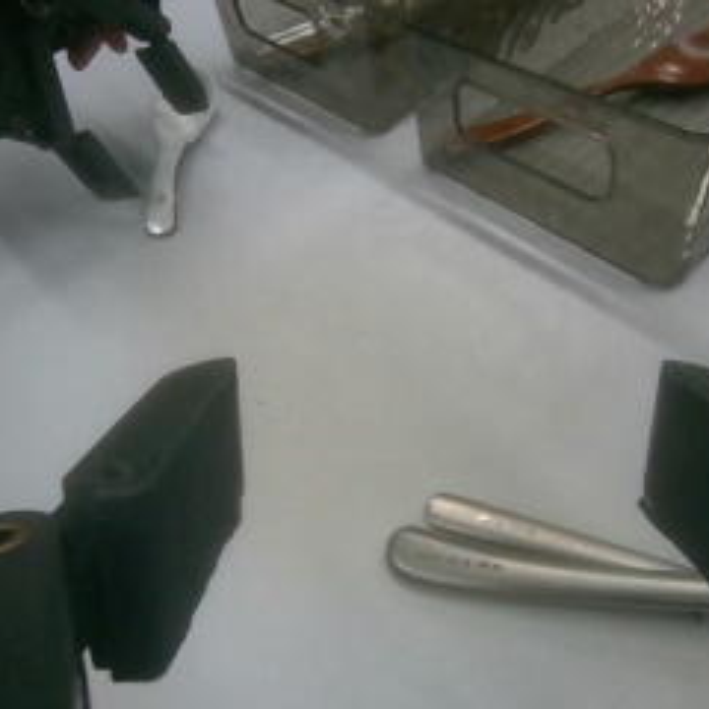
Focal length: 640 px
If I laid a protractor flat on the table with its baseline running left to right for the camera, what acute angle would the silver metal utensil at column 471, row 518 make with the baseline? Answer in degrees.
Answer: 21
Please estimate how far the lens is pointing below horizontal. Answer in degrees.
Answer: 52
